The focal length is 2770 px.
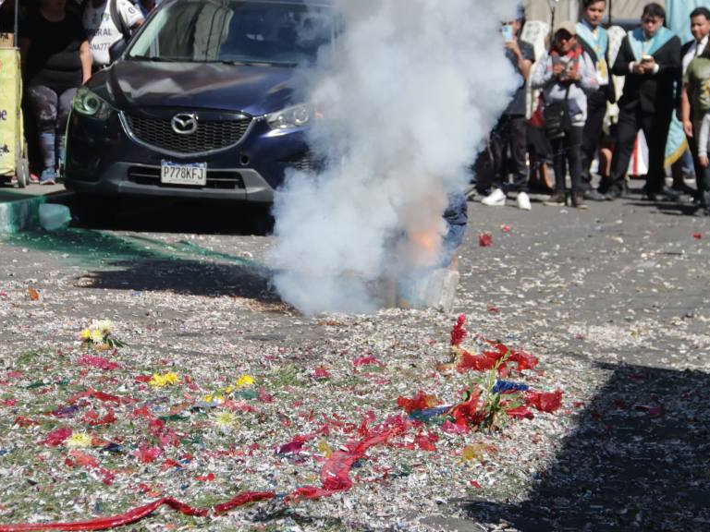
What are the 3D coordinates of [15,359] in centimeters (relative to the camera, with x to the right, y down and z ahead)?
(-158, 44, 1286)

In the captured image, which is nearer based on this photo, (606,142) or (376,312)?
(376,312)

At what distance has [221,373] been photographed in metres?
12.9

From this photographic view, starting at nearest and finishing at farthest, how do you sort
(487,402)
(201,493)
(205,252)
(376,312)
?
1. (201,493)
2. (487,402)
3. (376,312)
4. (205,252)

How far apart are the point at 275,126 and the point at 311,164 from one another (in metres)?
2.17

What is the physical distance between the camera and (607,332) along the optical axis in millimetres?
17103

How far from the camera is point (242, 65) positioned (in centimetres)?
2460

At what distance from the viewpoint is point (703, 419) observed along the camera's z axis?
42.0 ft

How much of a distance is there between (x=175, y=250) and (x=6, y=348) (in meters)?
8.25

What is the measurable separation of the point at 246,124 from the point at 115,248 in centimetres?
215

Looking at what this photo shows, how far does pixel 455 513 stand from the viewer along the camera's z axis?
9432 mm

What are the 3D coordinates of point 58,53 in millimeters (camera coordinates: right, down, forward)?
(-2923, -2102, 27265)

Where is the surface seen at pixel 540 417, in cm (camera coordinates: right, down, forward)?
(82, 67, 1227)

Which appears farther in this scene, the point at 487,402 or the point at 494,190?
the point at 494,190

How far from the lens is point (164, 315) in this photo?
1588 cm

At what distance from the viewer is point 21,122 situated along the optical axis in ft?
87.7

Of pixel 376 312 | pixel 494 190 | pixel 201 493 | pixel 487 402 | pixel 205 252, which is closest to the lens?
pixel 201 493

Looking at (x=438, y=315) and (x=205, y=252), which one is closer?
(x=438, y=315)

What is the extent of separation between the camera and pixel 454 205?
17.1m

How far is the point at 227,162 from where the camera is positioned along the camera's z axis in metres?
23.2

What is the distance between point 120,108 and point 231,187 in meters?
1.18

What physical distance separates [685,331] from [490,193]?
15137 millimetres

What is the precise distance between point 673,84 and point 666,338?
1610cm
